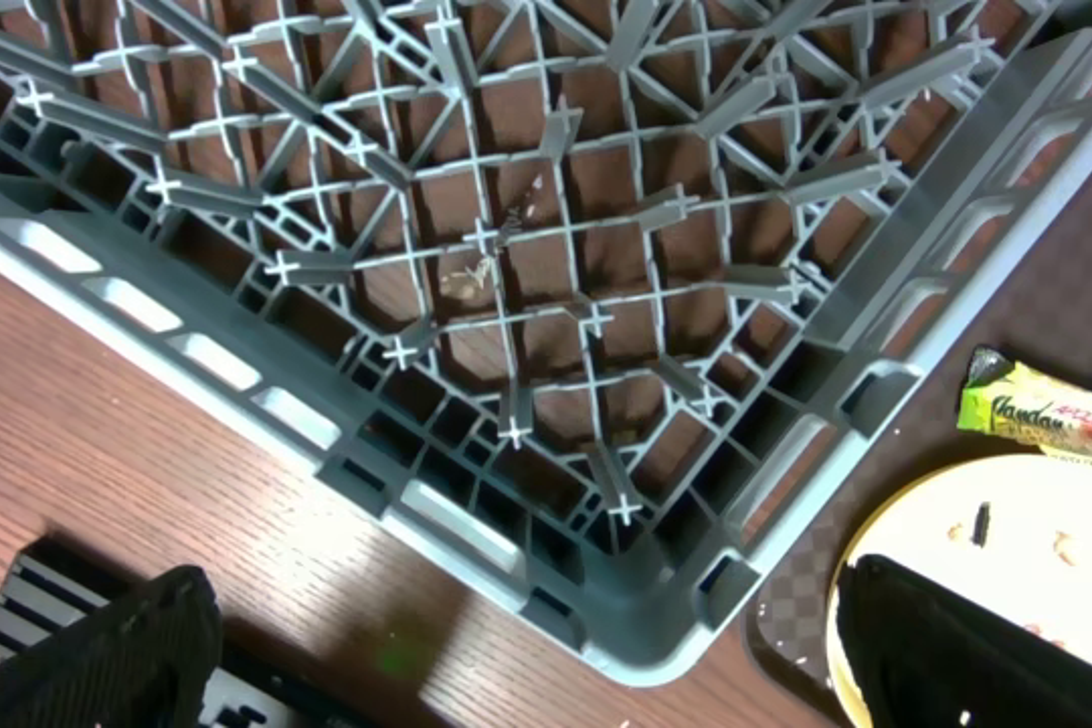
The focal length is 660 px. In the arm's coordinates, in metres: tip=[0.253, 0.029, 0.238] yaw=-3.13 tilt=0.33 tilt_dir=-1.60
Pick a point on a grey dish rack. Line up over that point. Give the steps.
Grey dish rack: at (211, 269)
Spot straight below the gripper: (509, 374)
Gap right in the picture ≈ -0.151 m
Gap up in the picture ≈ 0.050 m
Picture right, in the arm's axes = (cos(yaw), sin(yaw)) = (cos(-3.13), sin(-3.13)) = (-1.000, -0.012)
Picture up, in the arm's axes = (-sin(yaw), cos(yaw)) = (0.012, -1.000)
Move = gap right × picture right + gap up × picture up = -0.151 × (-1.000, -0.012) + 0.050 × (0.012, -1.000) = (0.152, -0.048) m
Target = tip + move = (0.253, 0.029) + (0.152, -0.048) = (0.405, -0.019) m
Length of the move = √(0.152² + (-0.048)²) = 0.159 m
Lined up before the move (within 0.02 m)? 0.159 ≥ 0.02, so no
